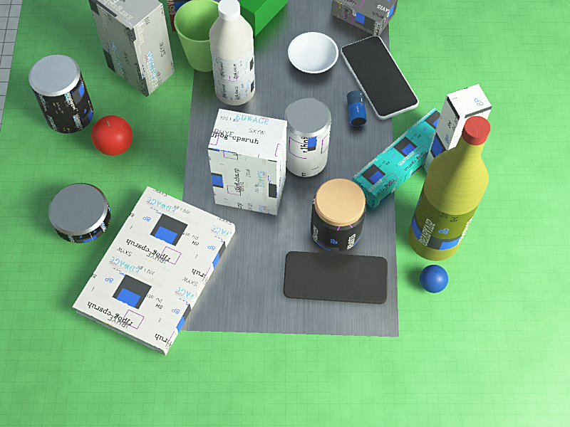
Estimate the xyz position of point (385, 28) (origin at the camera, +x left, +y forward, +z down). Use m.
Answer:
(-0.166, 1.418, -0.307)

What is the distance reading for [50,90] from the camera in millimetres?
1225

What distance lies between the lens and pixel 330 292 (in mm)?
1199

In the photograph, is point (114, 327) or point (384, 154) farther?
point (384, 154)

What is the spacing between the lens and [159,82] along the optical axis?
1.35 meters

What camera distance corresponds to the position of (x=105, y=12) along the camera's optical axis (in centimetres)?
122.1

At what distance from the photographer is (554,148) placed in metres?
1.32

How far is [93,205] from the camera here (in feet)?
4.03

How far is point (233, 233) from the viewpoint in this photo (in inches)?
49.05

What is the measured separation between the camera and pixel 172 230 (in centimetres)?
122.3

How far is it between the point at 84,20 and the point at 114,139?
275 mm

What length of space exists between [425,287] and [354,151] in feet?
0.82

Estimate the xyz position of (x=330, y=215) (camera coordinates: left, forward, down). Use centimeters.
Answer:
(-6.2, 115.5, 0.2)

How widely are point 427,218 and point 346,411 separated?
0.28m

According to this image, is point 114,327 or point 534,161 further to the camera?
point 534,161

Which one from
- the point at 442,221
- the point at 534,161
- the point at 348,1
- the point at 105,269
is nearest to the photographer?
the point at 442,221

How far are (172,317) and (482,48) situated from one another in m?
0.67
